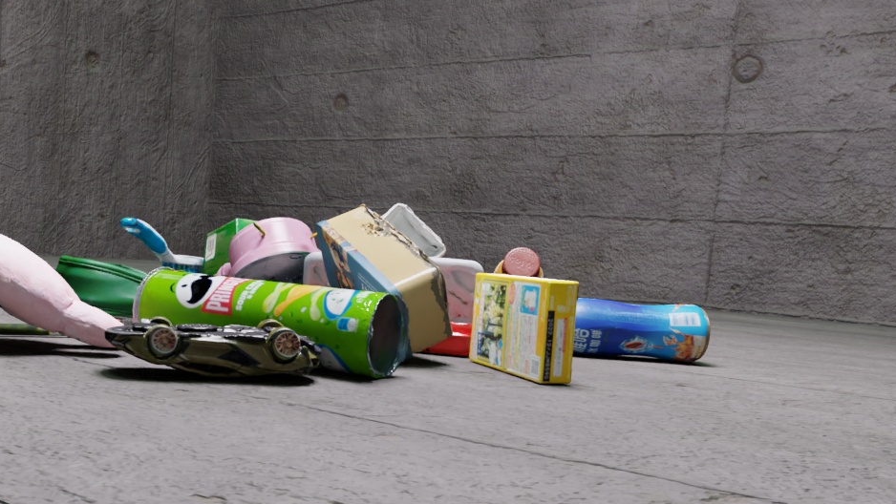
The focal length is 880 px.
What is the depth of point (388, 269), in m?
0.81
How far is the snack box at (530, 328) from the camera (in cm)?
78.8
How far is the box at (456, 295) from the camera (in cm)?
93.6
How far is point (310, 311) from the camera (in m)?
0.71
